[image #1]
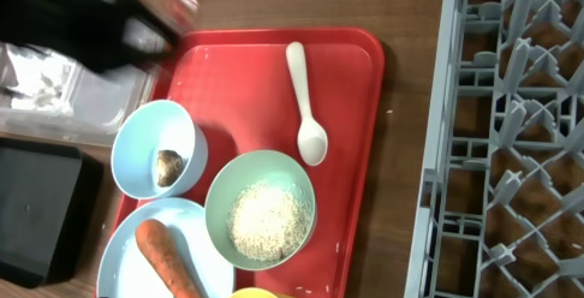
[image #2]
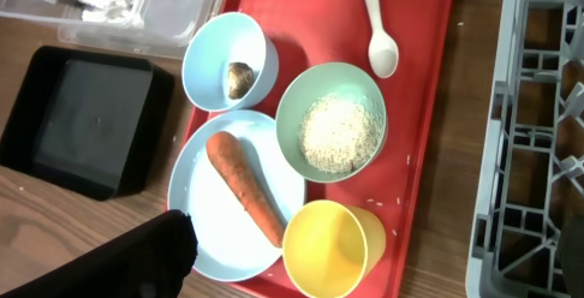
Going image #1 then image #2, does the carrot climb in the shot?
Yes.

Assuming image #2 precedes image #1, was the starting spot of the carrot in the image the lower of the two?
No.

